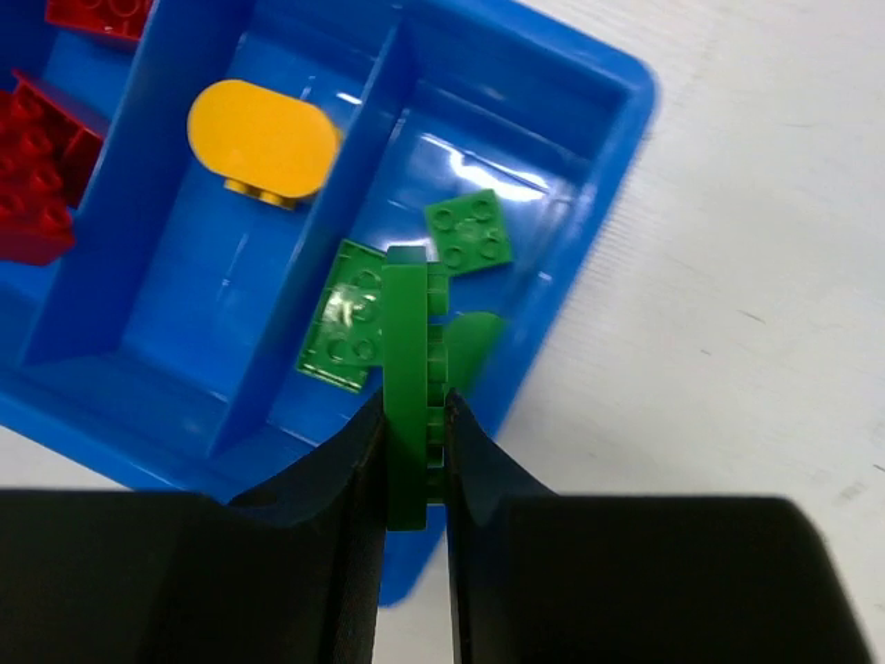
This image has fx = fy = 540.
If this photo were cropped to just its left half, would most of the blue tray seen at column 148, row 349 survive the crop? Yes
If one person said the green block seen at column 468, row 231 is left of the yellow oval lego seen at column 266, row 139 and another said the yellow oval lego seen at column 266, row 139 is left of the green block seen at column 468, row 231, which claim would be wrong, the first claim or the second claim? The first claim
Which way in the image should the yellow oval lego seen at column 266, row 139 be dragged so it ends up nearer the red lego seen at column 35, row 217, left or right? Left
